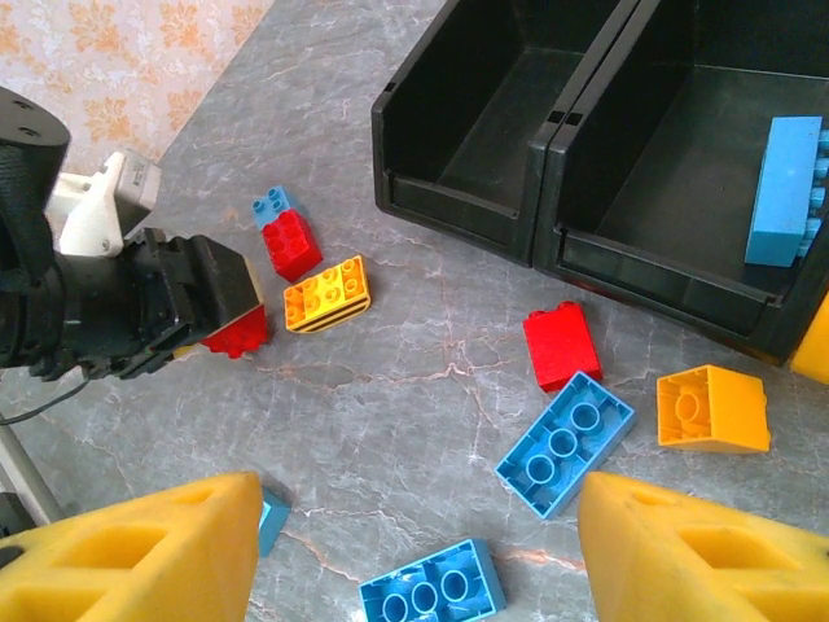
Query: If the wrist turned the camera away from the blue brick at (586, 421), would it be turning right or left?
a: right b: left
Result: b
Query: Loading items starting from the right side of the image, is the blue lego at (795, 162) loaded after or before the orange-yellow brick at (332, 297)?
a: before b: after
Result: a
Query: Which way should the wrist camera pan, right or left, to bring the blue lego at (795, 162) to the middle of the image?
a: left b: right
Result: b
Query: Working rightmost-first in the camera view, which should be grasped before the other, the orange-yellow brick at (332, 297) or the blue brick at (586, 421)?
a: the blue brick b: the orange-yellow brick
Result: a
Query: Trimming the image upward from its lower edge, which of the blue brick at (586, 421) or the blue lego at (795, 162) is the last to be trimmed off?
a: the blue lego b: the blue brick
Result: a
